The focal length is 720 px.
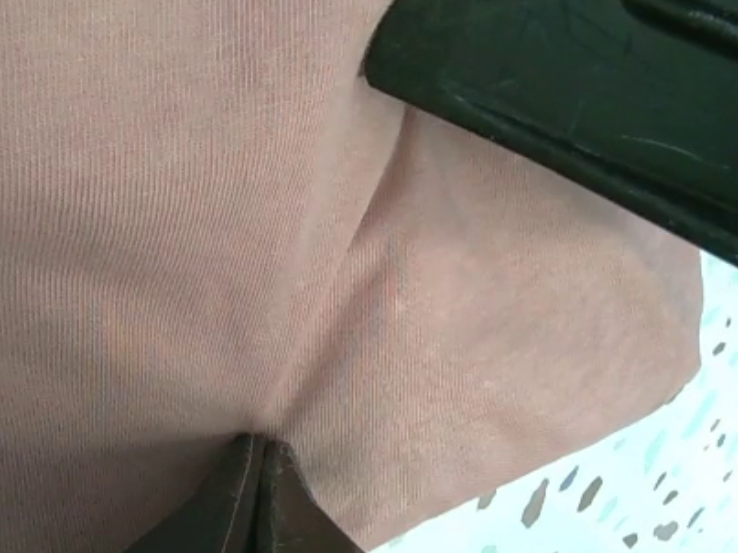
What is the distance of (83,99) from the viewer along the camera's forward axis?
0.093 meters

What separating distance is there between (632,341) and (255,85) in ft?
0.487

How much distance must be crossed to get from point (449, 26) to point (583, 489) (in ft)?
0.716

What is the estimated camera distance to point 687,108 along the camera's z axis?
0.098 metres

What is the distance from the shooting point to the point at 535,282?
172 mm

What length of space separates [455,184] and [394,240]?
0.017m

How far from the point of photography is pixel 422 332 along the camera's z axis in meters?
0.152

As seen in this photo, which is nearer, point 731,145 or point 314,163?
point 731,145

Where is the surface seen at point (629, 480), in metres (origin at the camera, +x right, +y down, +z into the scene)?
(0.108, 0.085, 0.302)

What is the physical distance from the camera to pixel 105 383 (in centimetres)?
11.1

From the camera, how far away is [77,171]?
0.096m

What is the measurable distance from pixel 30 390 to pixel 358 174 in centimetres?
6.6

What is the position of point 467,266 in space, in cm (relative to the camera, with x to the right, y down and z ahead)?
(2.1, -0.2, 15.5)

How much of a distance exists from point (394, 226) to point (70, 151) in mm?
65

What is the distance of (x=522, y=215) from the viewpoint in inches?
6.36

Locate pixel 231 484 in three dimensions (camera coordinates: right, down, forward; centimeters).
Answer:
(-2.2, 3.3, 11.0)

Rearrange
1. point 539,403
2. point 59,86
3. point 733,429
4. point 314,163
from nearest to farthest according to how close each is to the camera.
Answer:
point 59,86 → point 314,163 → point 539,403 → point 733,429

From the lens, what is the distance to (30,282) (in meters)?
0.098

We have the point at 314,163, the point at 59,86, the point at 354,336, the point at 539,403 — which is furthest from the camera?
the point at 539,403

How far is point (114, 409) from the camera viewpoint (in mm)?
113

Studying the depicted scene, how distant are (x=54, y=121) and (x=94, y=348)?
0.115 ft

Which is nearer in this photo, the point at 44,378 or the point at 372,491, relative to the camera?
the point at 44,378

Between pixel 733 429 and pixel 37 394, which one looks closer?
pixel 37 394
